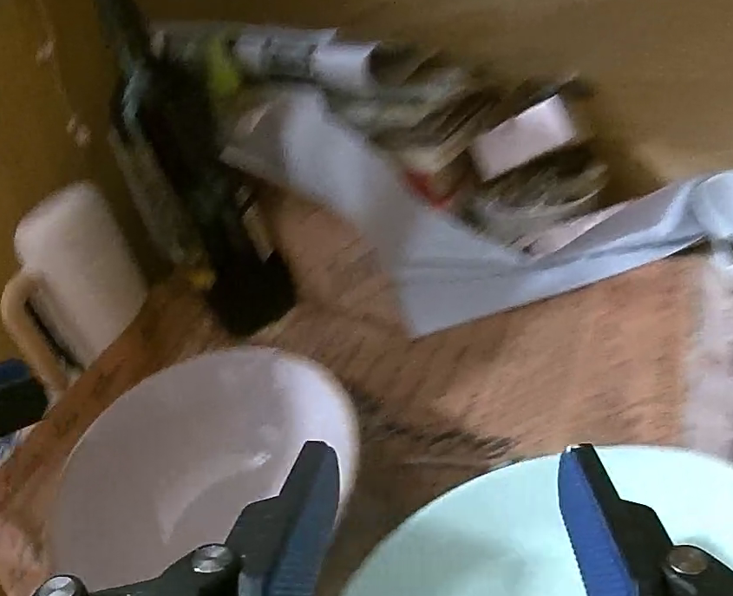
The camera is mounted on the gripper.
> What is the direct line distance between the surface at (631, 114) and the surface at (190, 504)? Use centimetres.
41.1 centimetres
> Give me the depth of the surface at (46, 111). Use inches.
14.3 inches
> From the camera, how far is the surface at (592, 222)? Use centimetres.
34.3 centimetres
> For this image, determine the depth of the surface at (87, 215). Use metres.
0.350 metres
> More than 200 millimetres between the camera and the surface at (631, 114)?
yes
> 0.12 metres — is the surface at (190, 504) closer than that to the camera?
no
